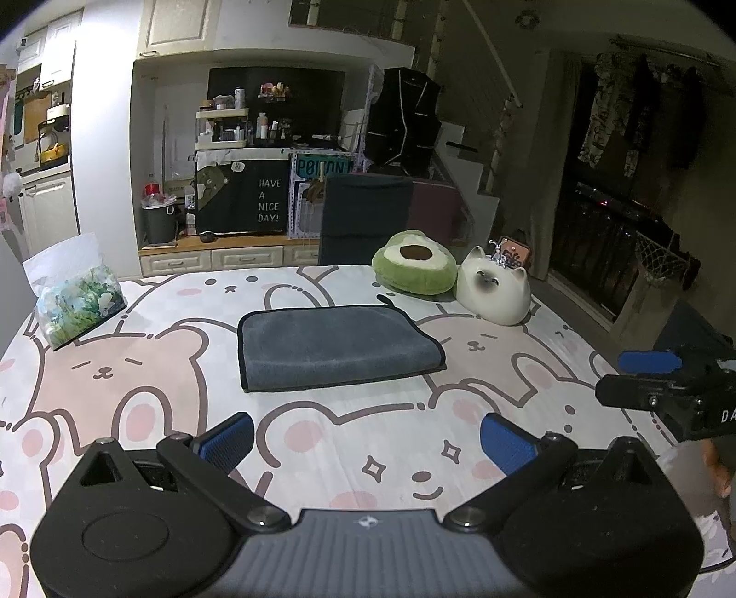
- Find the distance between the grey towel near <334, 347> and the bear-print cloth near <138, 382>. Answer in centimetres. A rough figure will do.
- Estimated: 30 cm.
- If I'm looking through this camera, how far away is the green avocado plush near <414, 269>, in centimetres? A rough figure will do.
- 66 cm from the camera.
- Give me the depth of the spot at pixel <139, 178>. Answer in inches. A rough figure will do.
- Depth: 66 in.
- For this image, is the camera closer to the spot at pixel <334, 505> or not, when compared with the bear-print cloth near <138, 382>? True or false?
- true
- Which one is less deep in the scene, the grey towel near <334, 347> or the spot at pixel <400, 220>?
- Pretty sure it's the grey towel near <334, 347>.
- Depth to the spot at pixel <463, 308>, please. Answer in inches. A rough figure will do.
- 27 in.
